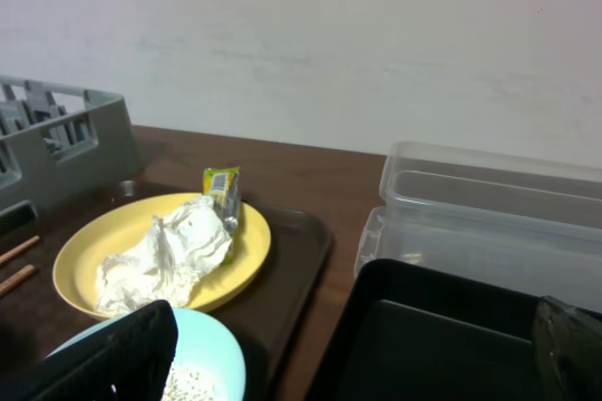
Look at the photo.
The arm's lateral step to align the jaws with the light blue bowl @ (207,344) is 92 mm left.
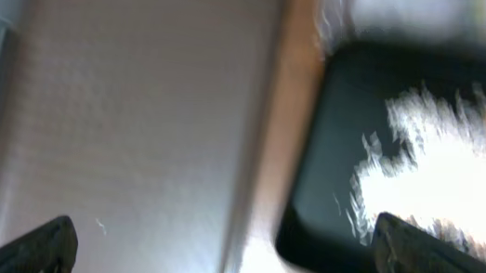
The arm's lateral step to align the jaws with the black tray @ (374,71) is 128 mm right.
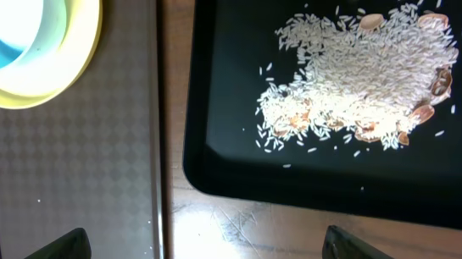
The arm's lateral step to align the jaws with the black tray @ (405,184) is 168 mm right.
